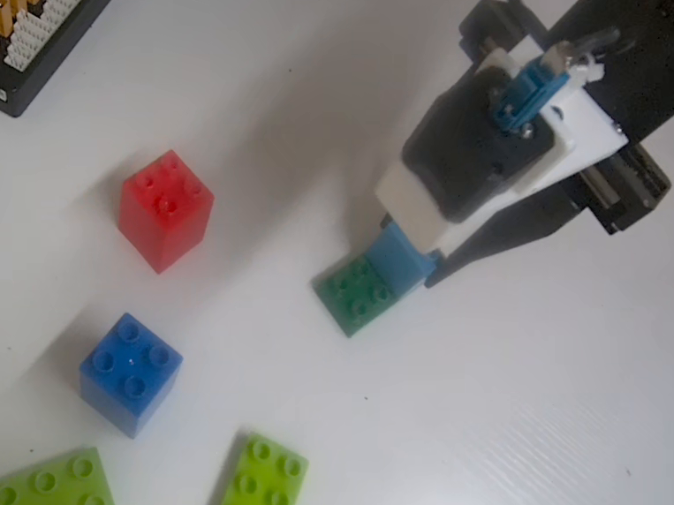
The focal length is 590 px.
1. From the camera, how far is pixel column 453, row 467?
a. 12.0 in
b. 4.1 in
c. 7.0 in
a. 12.0 in
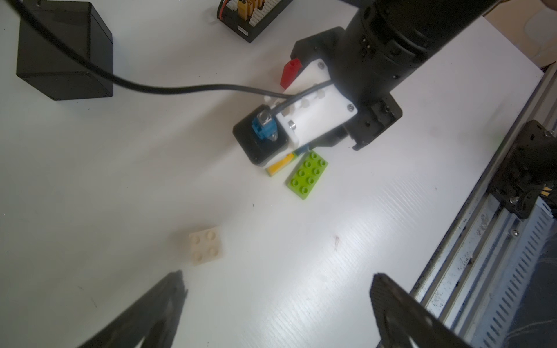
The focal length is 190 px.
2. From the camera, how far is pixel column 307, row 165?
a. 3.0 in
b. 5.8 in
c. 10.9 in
c. 10.9 in
